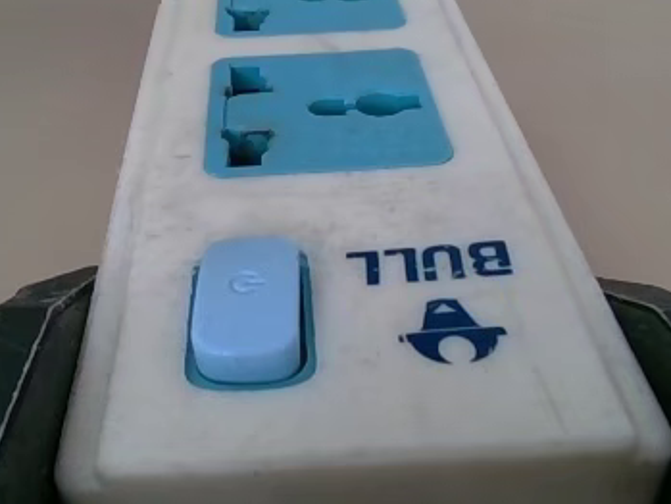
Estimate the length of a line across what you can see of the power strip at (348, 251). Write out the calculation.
True size ≈ 5.5 cm
Opposite edges: (112, 216), (599, 289)
Apparent size = √((599 − 112)² + (289 − 216)²) = 492 px
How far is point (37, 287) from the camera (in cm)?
8.5
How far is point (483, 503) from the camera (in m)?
0.067
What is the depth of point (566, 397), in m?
0.068
